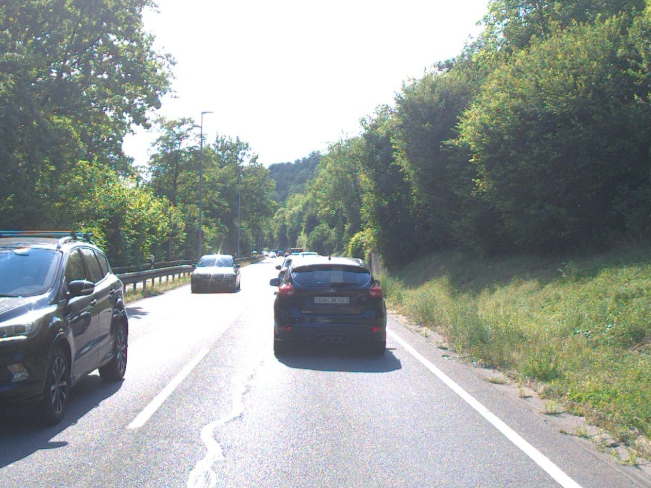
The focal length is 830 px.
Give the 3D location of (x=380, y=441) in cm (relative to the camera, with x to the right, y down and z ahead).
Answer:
(46, 155, 688)

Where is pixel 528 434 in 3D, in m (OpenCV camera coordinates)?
(1.74, 1.56, 7.16)

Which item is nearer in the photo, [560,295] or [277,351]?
[277,351]

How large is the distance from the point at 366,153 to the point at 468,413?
3203 cm

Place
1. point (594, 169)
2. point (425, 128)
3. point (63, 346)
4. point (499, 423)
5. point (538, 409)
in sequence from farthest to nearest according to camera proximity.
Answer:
1. point (425, 128)
2. point (594, 169)
3. point (63, 346)
4. point (538, 409)
5. point (499, 423)

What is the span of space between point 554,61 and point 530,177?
2.98 meters

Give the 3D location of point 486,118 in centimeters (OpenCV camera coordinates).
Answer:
(440, -327, 2284)

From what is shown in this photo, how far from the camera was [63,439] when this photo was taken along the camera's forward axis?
6882 mm

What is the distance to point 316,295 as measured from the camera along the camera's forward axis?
12.0 meters

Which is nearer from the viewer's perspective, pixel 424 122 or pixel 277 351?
pixel 277 351

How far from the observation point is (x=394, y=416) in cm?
786

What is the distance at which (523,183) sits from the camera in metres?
23.3

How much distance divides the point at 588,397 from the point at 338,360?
4.14 metres

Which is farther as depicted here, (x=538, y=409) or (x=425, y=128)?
(x=425, y=128)

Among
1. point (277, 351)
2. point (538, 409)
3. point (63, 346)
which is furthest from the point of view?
point (277, 351)

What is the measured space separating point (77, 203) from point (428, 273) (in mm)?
19196

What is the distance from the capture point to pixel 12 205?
90.4 feet

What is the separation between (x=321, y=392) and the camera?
9.13 metres

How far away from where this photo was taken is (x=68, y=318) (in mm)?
9321

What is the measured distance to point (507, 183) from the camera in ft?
76.5

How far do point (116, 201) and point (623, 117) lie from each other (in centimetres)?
2882

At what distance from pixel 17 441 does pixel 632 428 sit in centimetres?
521

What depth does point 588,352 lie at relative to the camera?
1111 centimetres
